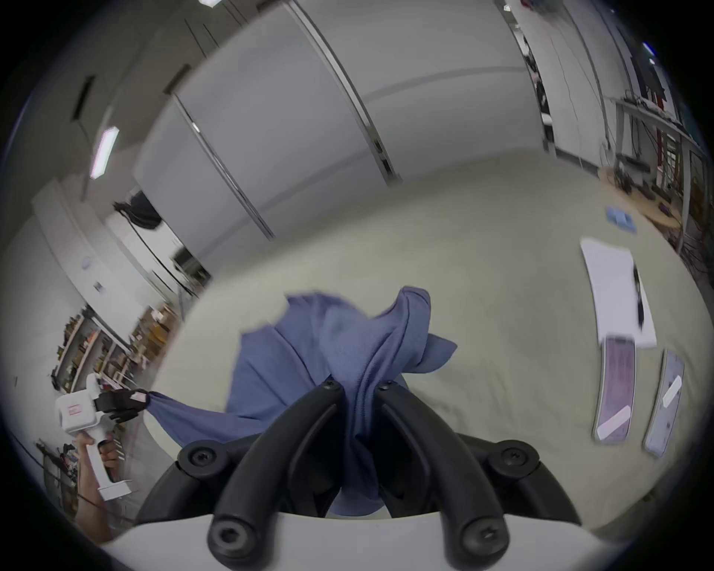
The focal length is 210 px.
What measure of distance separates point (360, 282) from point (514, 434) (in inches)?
16.07

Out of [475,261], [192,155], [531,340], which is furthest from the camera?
[192,155]

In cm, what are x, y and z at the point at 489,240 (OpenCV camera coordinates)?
(28.1, -9.7, 38.6)

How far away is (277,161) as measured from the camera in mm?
1168

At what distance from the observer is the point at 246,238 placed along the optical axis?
5.187 ft

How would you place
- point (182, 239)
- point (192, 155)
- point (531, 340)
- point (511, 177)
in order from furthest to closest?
point (182, 239) > point (192, 155) > point (511, 177) > point (531, 340)

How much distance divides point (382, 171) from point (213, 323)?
4.035 ft

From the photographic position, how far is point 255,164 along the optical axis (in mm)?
1172

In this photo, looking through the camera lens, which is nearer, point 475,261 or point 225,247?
point 475,261

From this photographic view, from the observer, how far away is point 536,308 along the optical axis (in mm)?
250

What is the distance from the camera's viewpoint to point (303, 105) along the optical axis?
918 millimetres

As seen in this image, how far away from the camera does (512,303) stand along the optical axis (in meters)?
0.280

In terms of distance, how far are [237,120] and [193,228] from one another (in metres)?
1.067

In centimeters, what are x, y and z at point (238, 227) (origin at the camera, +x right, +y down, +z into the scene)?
(-95.9, -47.5, 151.2)

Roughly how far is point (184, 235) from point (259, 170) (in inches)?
42.85

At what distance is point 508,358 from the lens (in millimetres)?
233

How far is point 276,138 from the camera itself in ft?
3.477

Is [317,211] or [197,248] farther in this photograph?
[197,248]

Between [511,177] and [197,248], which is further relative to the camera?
[197,248]

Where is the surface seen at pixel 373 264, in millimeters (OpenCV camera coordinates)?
(39, -51, 504)

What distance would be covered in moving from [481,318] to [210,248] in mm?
2120

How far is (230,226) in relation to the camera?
1503 millimetres

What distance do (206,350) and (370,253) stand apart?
66.2cm
